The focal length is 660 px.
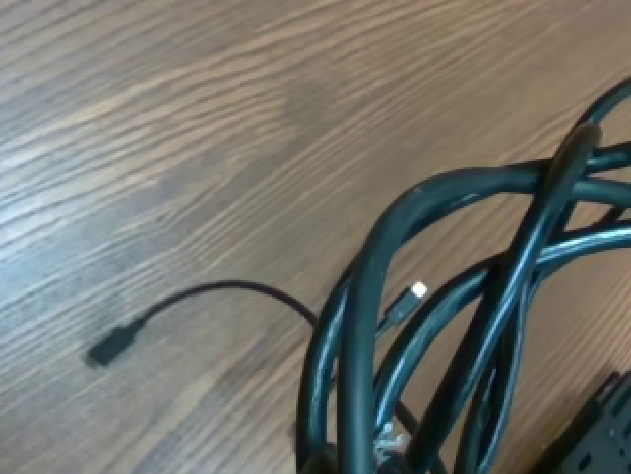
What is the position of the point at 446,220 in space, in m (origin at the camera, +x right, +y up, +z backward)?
(0.096, 0.012, -0.473)

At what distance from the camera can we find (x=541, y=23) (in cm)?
55.3

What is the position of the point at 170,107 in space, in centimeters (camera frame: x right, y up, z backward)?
(-8.6, 7.7, -40.3)

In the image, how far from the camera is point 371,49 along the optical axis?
472 mm

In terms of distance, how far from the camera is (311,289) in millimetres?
421

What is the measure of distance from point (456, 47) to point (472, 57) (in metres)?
0.02

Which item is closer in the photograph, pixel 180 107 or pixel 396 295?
pixel 180 107

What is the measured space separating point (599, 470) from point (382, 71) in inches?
13.10

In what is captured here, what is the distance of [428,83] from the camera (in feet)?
1.60

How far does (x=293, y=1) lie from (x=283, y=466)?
0.30 metres

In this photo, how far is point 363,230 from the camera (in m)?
0.44

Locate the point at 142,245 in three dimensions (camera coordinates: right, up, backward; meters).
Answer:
(-0.097, -0.005, -0.382)

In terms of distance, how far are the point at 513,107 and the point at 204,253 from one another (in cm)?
28.3

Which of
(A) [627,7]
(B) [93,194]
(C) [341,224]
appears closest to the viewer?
(B) [93,194]

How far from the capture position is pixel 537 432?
48.0 cm

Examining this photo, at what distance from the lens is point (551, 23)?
559 mm

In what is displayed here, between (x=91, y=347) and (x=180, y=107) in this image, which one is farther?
(x=180, y=107)

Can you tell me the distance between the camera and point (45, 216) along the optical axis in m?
0.36

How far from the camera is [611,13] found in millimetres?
598

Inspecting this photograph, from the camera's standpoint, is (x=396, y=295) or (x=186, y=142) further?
(x=396, y=295)

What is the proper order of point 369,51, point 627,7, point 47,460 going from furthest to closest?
1. point 627,7
2. point 369,51
3. point 47,460

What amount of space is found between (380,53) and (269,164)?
126 millimetres

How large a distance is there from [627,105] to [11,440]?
55.1cm
